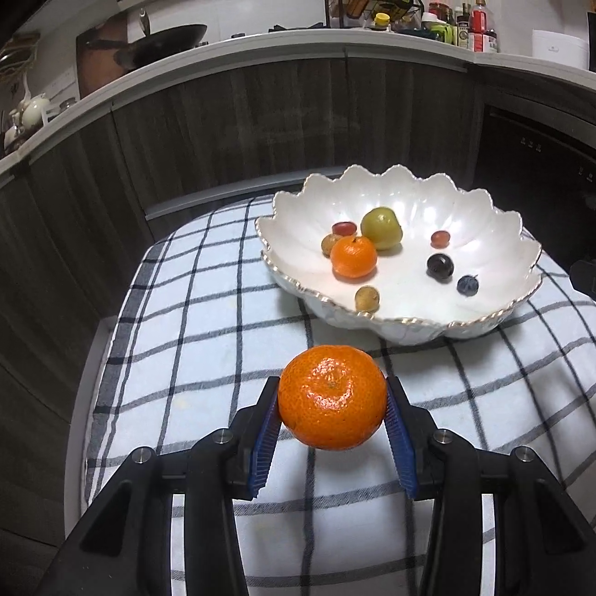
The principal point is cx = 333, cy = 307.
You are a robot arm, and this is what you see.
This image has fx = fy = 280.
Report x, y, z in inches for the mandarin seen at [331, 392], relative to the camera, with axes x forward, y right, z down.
(3.8, 0.0, 1.1)
